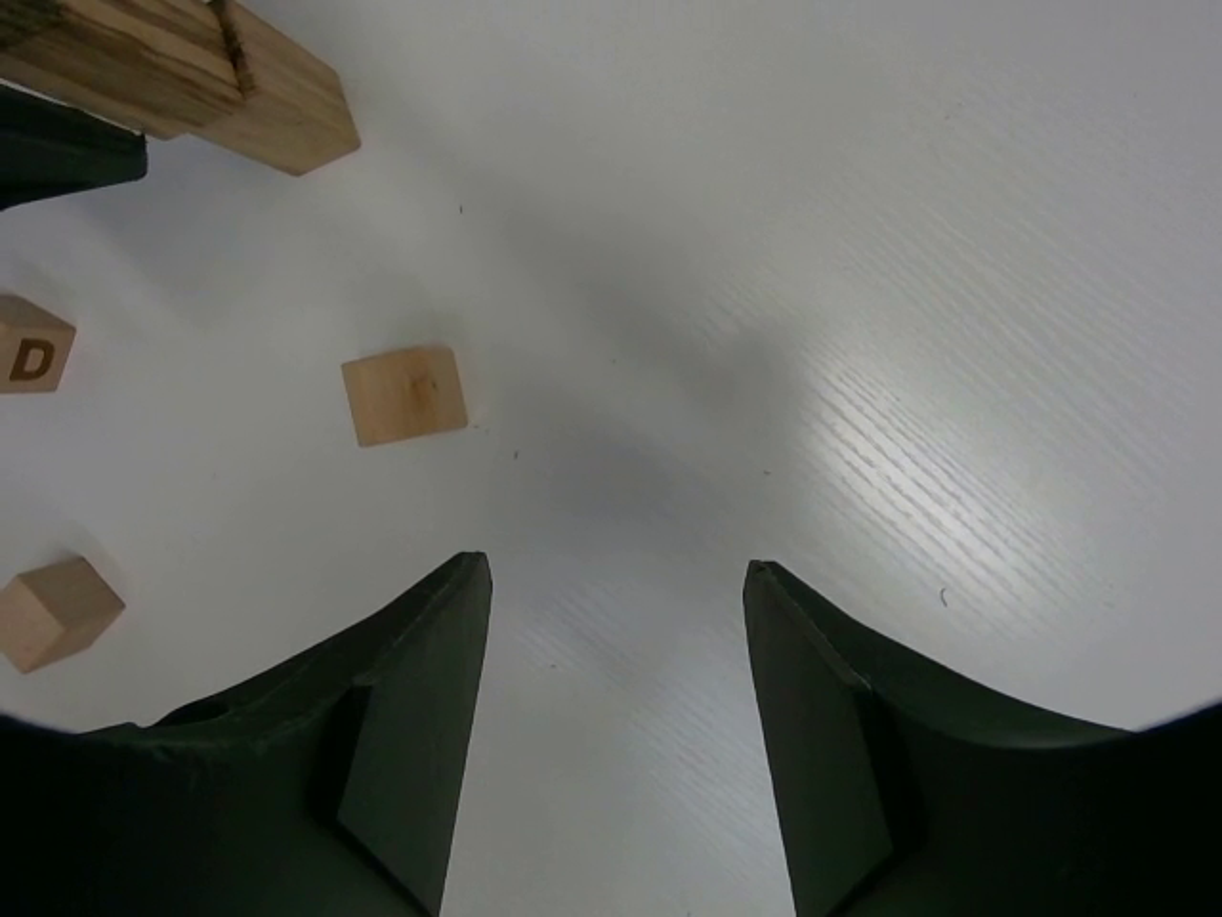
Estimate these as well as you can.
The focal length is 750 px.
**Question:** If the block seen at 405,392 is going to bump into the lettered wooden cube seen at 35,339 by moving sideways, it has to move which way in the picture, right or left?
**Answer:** left

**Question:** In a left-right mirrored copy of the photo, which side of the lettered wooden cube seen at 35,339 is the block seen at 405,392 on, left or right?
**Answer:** left

